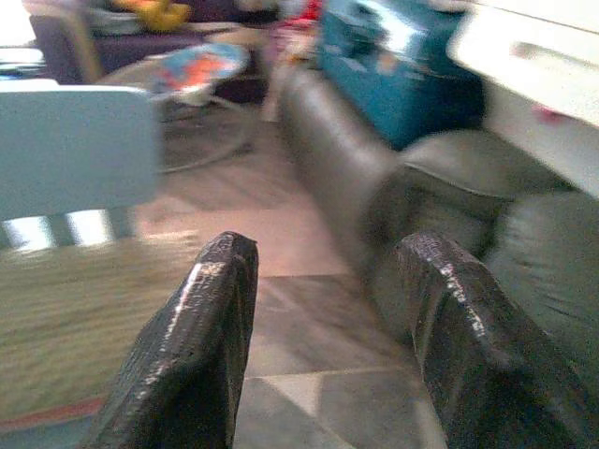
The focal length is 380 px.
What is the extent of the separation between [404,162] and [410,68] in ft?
0.63

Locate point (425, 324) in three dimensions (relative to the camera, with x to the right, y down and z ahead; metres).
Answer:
(0.026, 0.023, 0.083)

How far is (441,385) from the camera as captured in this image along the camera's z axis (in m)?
0.08

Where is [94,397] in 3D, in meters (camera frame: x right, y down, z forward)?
(-0.263, 0.225, 0.481)

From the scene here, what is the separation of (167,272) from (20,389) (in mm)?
225

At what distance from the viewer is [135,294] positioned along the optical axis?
56.3 cm

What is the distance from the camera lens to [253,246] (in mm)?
88

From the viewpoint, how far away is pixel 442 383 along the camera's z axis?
0.08 meters

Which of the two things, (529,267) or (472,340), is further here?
(529,267)

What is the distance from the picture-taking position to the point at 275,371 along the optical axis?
3.056ft

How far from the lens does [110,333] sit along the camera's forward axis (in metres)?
0.52

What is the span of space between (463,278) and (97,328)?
56.0cm

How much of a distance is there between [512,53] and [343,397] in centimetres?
77.3

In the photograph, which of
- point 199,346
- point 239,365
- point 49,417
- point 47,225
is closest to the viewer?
point 199,346

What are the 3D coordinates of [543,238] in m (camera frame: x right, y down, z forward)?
(0.301, 0.025, 0.482)

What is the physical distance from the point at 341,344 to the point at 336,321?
7.2 centimetres

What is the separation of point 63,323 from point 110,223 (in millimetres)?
195

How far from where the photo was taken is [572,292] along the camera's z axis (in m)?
0.44

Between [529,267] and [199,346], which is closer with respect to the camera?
[199,346]

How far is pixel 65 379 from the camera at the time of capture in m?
0.48

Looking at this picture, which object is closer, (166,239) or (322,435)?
(166,239)

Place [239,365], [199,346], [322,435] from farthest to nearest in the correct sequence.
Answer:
[322,435] > [239,365] > [199,346]

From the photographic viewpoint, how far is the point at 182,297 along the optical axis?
0.07m
